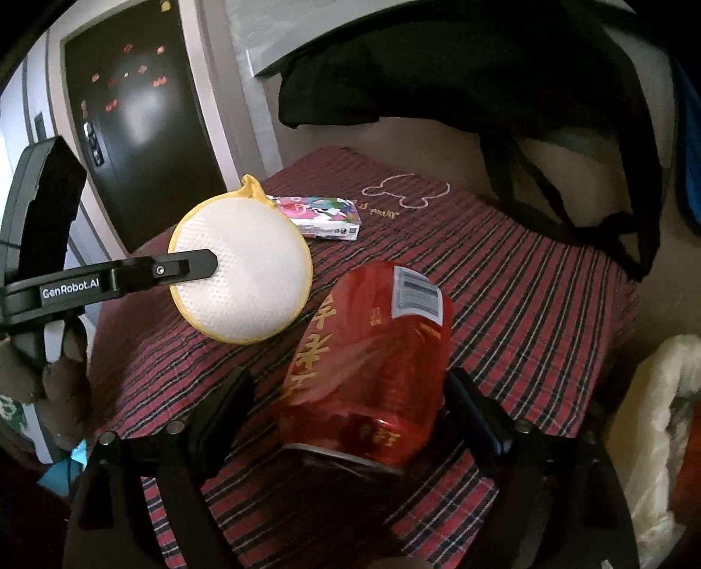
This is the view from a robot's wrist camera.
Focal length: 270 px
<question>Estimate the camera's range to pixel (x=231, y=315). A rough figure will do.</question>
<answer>~0.16 metres</answer>
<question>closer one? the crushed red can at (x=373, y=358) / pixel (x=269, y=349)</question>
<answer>the crushed red can at (x=373, y=358)</answer>
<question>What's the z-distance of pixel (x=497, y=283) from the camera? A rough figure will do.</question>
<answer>~0.20 metres</answer>
